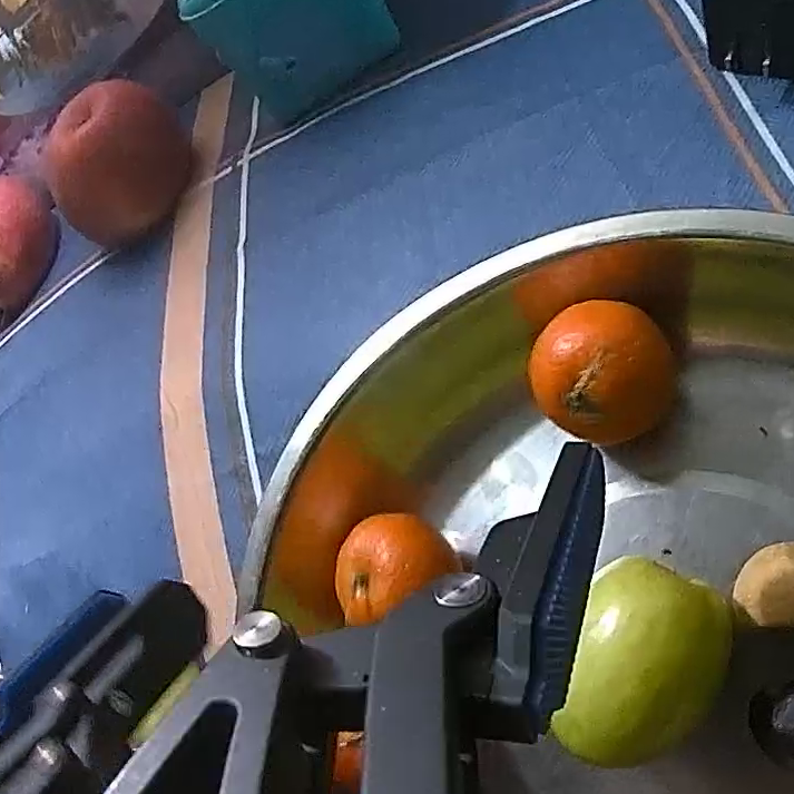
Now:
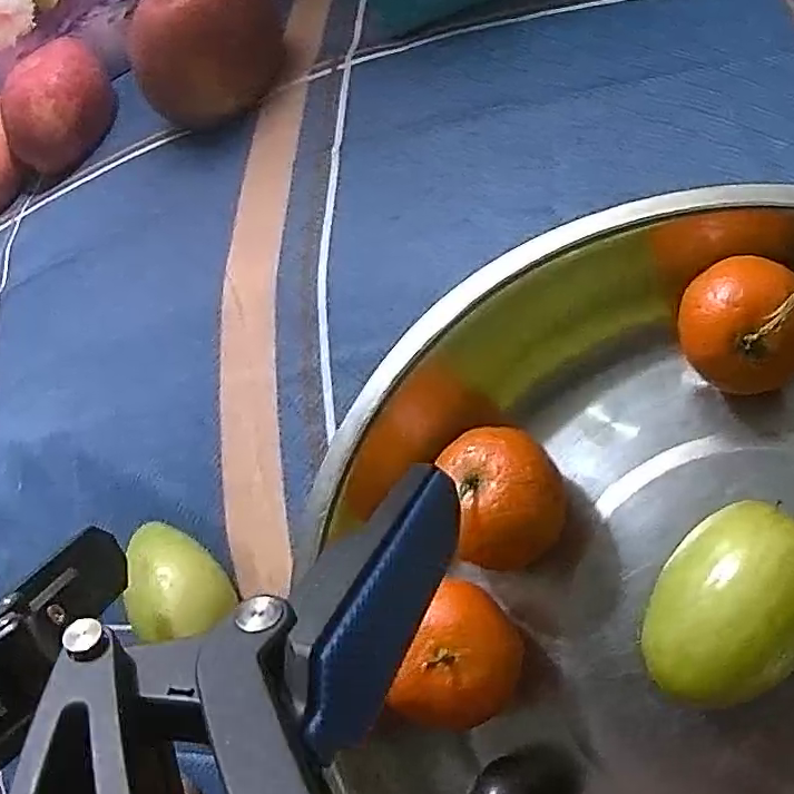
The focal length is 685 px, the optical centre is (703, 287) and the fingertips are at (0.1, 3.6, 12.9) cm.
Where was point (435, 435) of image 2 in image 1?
[344, 519]
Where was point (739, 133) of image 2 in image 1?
[610, 160]
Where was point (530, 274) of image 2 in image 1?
[402, 349]
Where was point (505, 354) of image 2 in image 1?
[403, 423]
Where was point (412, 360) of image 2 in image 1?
[304, 453]
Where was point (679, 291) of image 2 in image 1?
[532, 346]
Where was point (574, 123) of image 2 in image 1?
[451, 181]
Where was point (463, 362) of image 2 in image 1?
[362, 439]
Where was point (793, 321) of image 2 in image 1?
[617, 369]
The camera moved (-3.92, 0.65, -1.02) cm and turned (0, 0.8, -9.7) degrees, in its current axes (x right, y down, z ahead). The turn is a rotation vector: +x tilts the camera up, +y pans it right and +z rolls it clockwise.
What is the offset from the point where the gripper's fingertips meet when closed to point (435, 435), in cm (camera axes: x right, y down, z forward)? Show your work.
Same point in image 1: (344, 519)
Lens distortion: too large to triangulate
Depth: about 17.1 cm
Right of the camera: about -7.2 cm
Down from the camera: about 4.0 cm
Offset = (right, down, depth) - fingertips = (-7.2, 4.0, 17.1) - (0.1, 3.6, 12.9) = (-7.3, 0.4, 4.2) cm
If I closed now, would that point be between the fingertips? no
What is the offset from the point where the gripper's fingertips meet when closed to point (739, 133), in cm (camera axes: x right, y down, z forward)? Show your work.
Same point in image 1: (610, 160)
Lens distortion: small
With the camera's turn undone = (610, 160) rotated by (0, -0.8, 9.7) degrees = (623, 145)
Disparity in x = 623 - 739 = -116 px
Pixels from centre = 623 - 703 = -80 px
Depth = (focal length * move right - pixels from centre * move ahead) / disparity = (685 * (-3.92) - (-80) * (-1.02)) / (-116) = (-2685.2 - 81.6) / (-116) = -2766.8 / (-116) = 23.9 cm
Right of the camera = (x - centre x) * depth / focal length = (739 - 703) * 23.9 / 685 = 1.3 cm
Down from the camera = (y - centre y) * depth / focal length = (133 - 287) * 23.9 / 685 = -5.4 cm
Offset = (right, down, depth) - fingertips = (1.3, -5.4, 23.9) - (0.1, 3.6, 12.9) = (1.2, -9.0, 11.0) cm
If I closed now, would that point be between the fingertips? no
